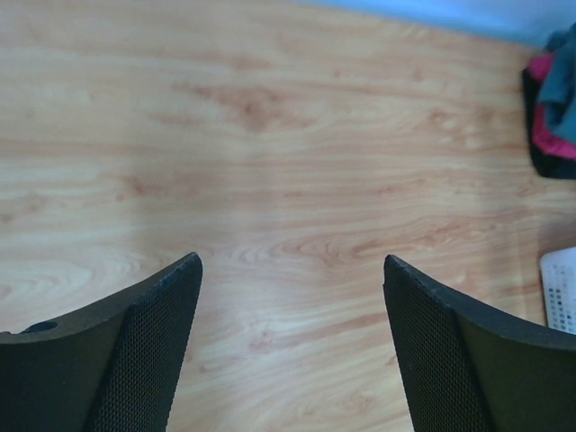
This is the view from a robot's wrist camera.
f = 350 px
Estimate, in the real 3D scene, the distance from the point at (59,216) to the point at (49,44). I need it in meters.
0.171 meters.
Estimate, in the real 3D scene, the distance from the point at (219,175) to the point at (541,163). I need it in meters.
0.594 meters.
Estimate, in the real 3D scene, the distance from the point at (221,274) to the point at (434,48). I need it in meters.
0.489 meters.
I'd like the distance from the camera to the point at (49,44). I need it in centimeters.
34.3 centimeters.
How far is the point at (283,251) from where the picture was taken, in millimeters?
431 millimeters.
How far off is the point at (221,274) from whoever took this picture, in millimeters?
399 millimeters.
